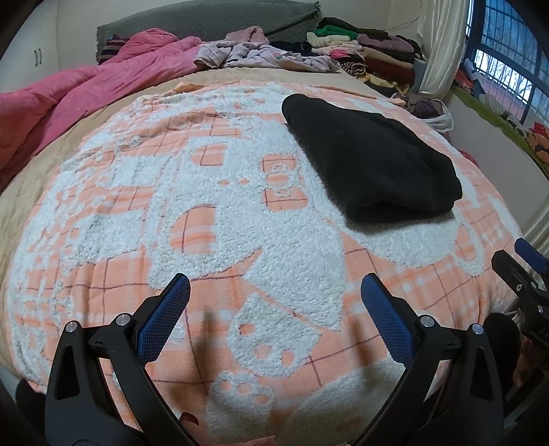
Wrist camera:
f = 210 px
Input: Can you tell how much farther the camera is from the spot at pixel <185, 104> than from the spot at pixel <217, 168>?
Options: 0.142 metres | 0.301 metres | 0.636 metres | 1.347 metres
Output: 0.142 metres
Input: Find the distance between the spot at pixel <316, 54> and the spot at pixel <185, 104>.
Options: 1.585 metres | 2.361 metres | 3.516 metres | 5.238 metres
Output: 1.585 metres
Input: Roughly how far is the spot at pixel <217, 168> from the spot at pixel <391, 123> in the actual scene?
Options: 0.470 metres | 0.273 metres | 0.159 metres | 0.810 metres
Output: 0.273 metres
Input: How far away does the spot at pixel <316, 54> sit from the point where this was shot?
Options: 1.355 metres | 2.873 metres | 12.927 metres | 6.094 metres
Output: 1.355 metres
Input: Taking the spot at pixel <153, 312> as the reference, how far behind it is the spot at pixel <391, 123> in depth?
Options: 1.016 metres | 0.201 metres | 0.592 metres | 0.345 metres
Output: 0.201 metres
